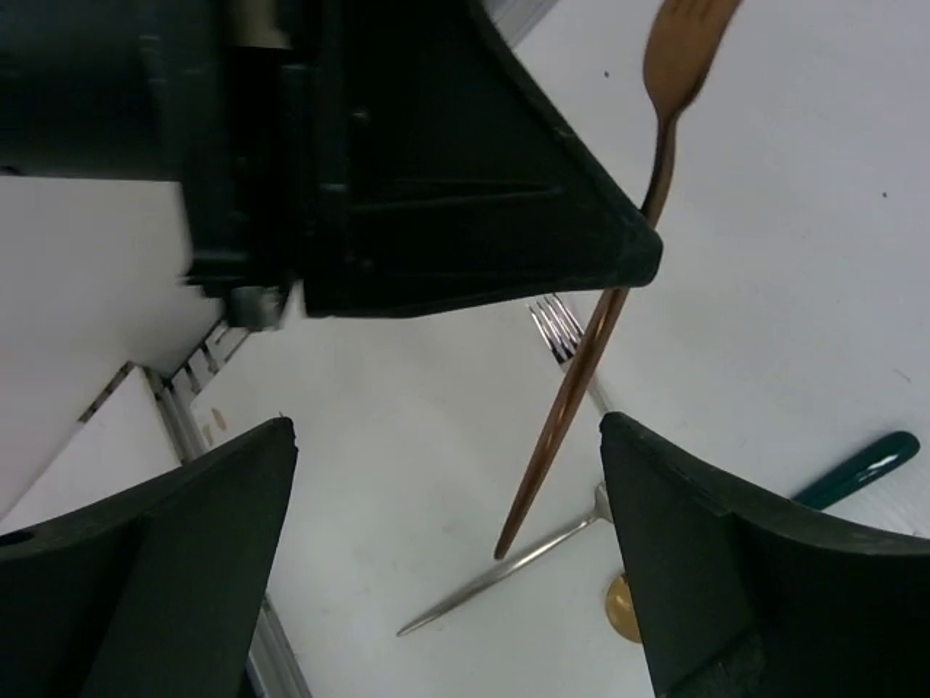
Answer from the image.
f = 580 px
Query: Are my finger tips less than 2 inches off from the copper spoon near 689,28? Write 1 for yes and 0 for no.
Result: 0
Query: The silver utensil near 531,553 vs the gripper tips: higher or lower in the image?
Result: lower
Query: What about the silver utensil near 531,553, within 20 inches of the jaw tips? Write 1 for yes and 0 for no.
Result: 1
